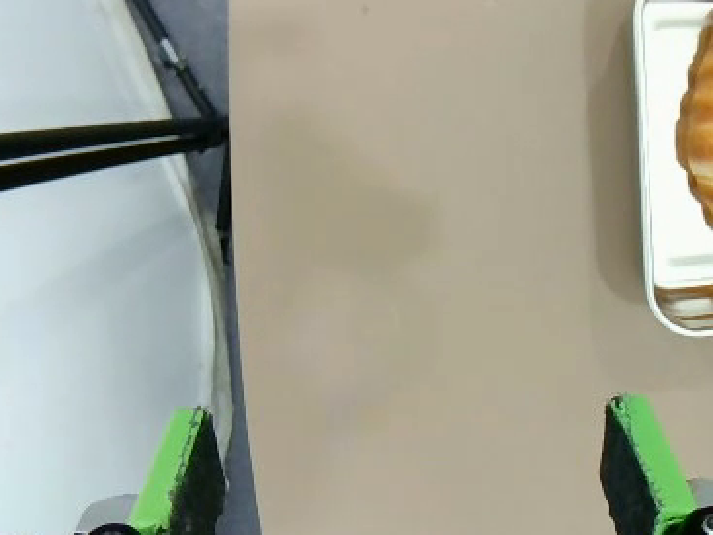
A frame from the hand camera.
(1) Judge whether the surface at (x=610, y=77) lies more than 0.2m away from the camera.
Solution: Yes
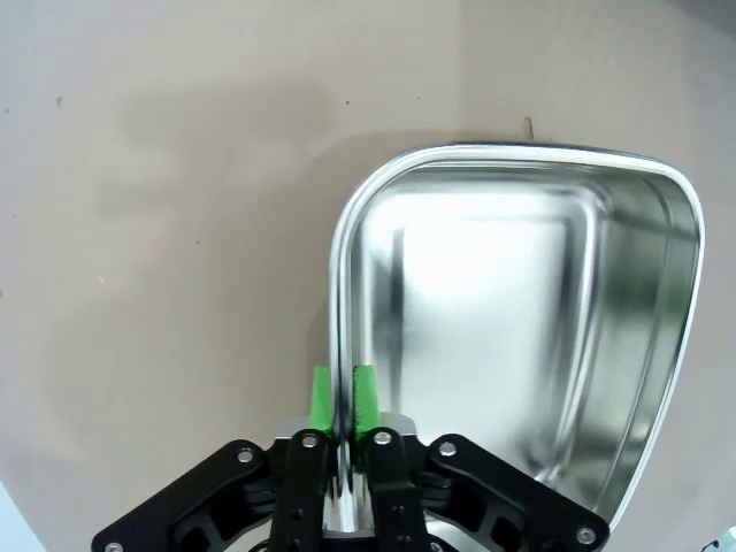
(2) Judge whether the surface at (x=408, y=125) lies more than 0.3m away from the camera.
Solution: No
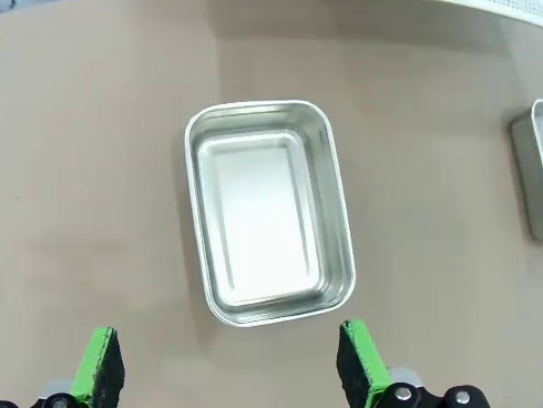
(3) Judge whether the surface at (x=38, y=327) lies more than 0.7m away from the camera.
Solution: No
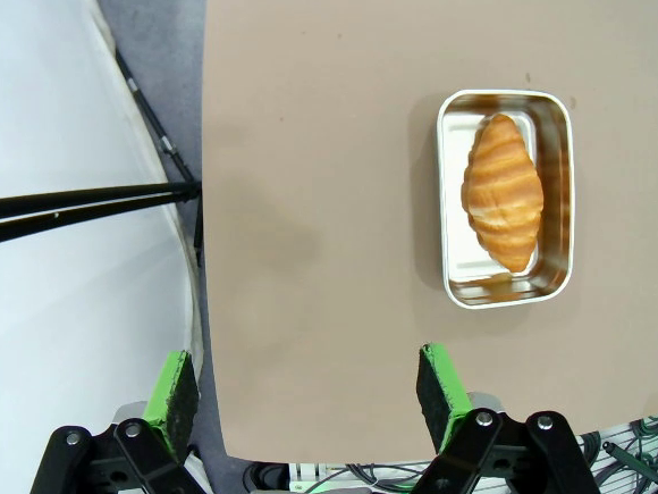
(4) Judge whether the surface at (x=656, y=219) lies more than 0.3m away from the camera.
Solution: Yes
